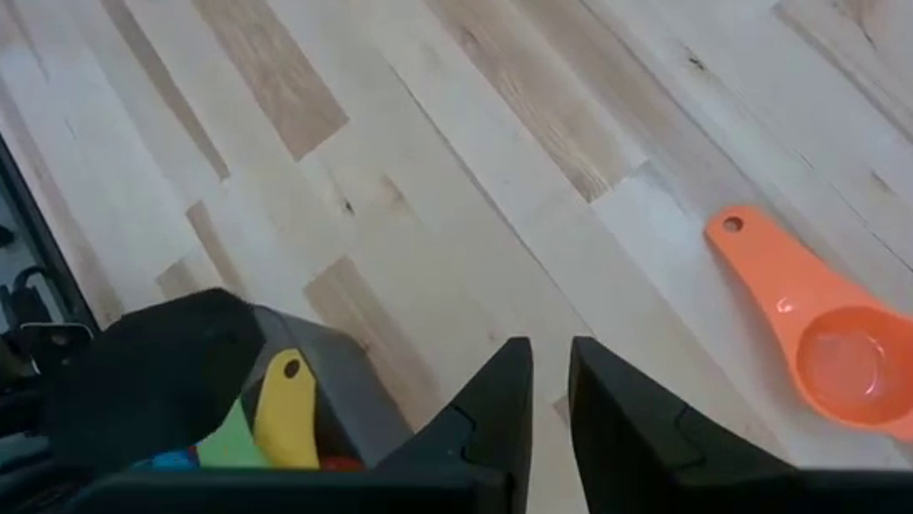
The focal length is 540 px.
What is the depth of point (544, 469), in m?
0.30
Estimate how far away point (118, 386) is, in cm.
14.3
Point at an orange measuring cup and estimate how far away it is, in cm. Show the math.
Location: (853, 343)
Edge pixels: (789, 368), (849, 281)
Size in the image = √((849 − 789)² + (368 − 281)²) = 106 px
Actual size ≈ 5.2 cm
Distance = focal length × actual size / size in the image = 540 × 5.2 / 106 = 26.5 cm
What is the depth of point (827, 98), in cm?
29.9
